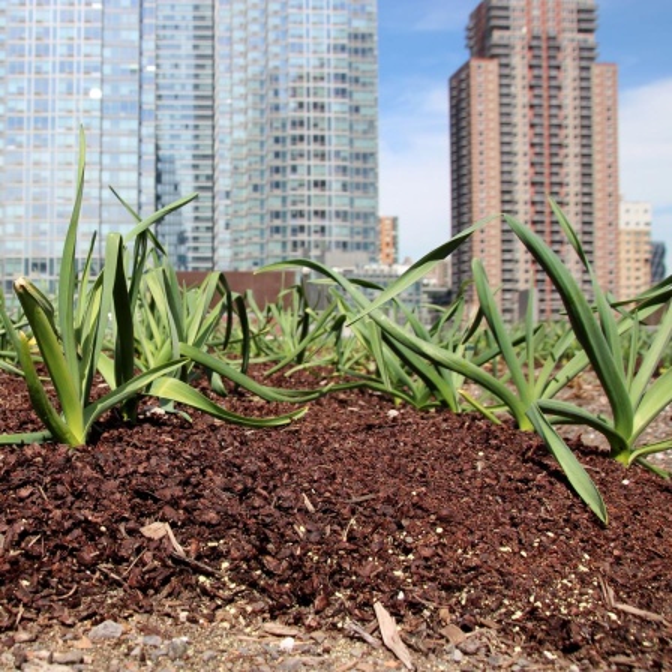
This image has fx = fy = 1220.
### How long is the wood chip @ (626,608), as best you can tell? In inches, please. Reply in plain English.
2.4 inches or so.

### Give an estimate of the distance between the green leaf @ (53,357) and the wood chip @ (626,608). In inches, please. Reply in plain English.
Around 20.8 inches, point to point.

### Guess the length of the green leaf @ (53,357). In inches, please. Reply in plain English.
I'd put the green leaf @ (53,357) at 6.1 inches.

